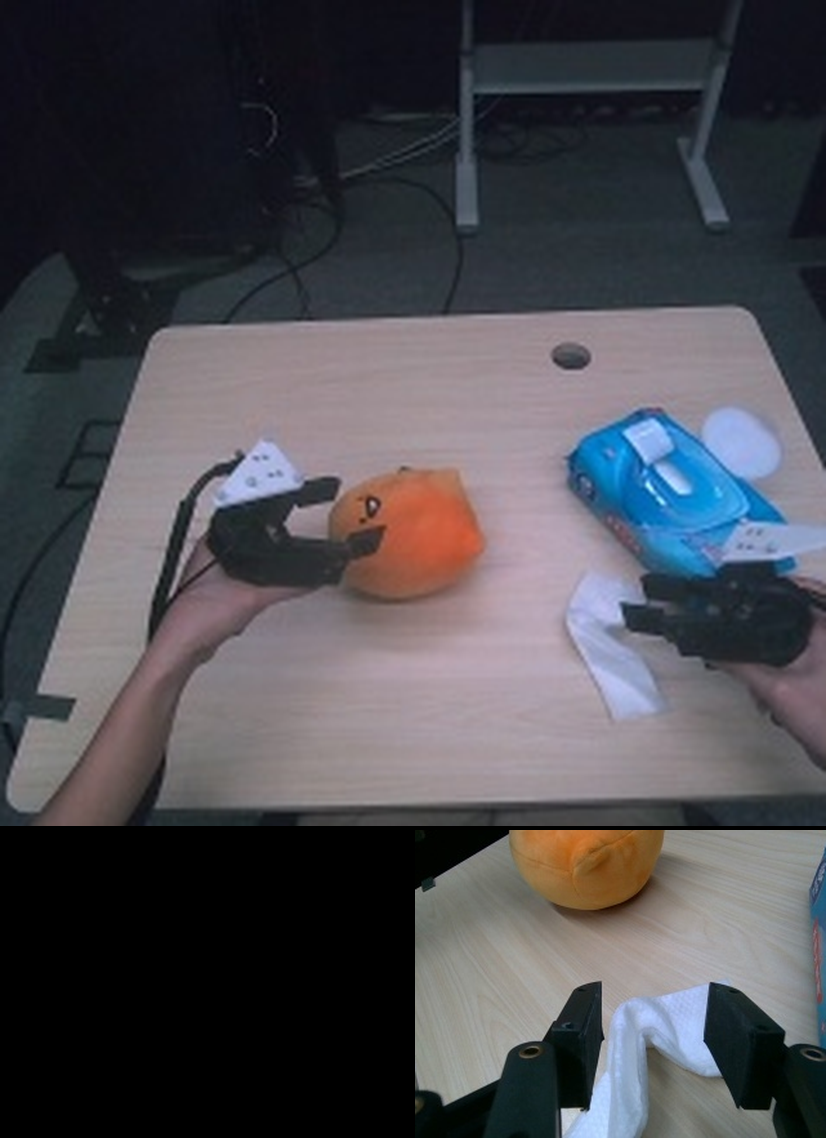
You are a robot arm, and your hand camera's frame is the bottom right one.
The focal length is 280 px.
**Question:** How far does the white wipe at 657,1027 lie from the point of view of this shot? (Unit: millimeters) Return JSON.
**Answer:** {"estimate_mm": 168}

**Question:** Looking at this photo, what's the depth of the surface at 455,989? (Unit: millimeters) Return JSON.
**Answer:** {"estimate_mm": 274}

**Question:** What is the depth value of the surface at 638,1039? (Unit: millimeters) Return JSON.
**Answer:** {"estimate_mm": 155}

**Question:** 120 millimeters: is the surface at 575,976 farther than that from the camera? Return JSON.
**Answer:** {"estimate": true}

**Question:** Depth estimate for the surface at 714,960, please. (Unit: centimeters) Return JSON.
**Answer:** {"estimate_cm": 20.3}

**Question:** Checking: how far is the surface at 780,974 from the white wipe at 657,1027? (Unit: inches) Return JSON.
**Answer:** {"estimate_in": 3.5}

